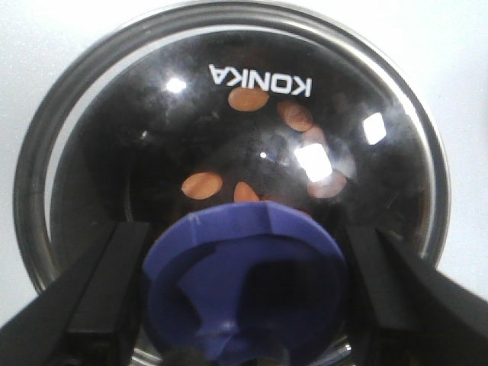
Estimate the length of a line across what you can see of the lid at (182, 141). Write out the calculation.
True size ~ 18.6 cm
Edges: (21, 152), (432, 125)
Size in pixels = sqrt((432 - 21)**2 + (152 - 125)**2) = 412 px
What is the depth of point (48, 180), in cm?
16.2
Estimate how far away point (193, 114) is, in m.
0.20
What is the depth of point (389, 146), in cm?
19.0
